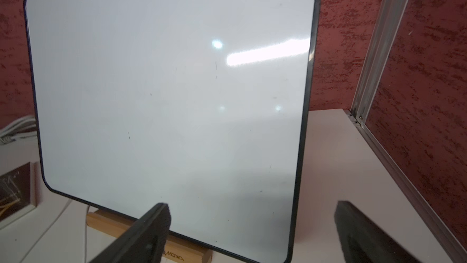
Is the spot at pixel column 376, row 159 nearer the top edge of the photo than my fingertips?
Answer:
Yep
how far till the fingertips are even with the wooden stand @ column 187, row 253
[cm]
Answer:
Approx. 5.7 cm
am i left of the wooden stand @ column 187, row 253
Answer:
Nope
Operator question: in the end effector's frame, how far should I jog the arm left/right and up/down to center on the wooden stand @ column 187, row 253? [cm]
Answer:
Left 7.7 cm, down 14.9 cm
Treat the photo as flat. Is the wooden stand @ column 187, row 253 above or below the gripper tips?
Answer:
Below
